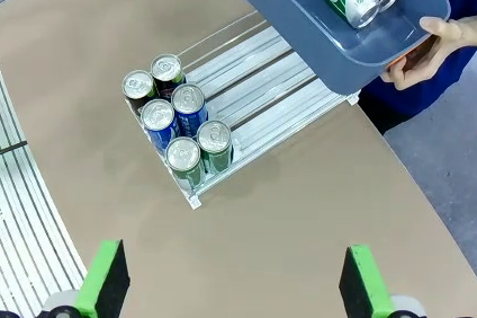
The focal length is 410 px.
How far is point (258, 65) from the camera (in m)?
0.790
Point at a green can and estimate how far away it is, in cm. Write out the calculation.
Location: (214, 134)
Endpoints: (201, 149), (231, 144)
Apparent size = sqrt((231 - 201)^2 + (149 - 144)^2) = 30 px
Real size: about 4.4 cm
Distance from the camera = focal length * real size / apparent size = 410 * 4.4 / 30 = 60.1 cm
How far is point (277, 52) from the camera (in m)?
0.801
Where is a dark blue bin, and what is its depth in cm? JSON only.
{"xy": [347, 56], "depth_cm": 42.7}
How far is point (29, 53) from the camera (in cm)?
82.1
